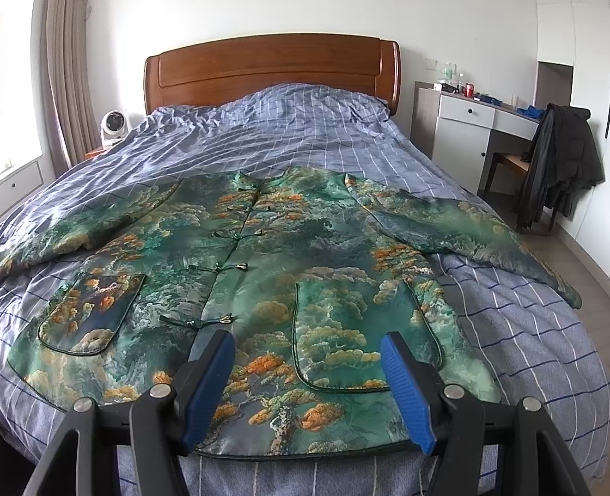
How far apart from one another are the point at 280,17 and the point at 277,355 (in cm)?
211.6

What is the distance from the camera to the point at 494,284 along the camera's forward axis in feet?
1.153

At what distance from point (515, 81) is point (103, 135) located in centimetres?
336.8

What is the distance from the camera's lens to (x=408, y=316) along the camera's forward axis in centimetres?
28.3

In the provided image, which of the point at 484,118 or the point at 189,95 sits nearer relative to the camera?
the point at 484,118

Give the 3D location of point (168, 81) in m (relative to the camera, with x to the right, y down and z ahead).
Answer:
(-0.984, -1.217, 1.638)

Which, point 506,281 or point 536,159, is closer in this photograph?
point 506,281

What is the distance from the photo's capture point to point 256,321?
0.267 metres

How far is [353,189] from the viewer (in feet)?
1.825

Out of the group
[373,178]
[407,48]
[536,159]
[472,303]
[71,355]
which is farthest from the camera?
[407,48]

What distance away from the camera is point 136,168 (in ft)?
2.736

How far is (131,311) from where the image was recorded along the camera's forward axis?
279mm

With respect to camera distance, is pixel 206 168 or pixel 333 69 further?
pixel 333 69

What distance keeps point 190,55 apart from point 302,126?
113.2cm

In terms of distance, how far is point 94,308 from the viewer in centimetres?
28.0

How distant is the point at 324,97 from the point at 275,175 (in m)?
0.999

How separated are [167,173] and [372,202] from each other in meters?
0.597

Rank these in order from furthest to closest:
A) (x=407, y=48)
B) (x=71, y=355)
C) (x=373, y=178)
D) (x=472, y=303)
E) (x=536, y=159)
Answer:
(x=407, y=48) → (x=536, y=159) → (x=373, y=178) → (x=472, y=303) → (x=71, y=355)

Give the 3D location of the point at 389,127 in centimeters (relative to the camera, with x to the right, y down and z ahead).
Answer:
(40.5, -57.9, 124.1)

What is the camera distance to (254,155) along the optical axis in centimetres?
87.8

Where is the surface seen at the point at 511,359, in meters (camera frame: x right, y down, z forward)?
(0.235, 0.124, 0.242)

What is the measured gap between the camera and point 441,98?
1.376 meters

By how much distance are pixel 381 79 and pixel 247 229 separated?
172.6 centimetres
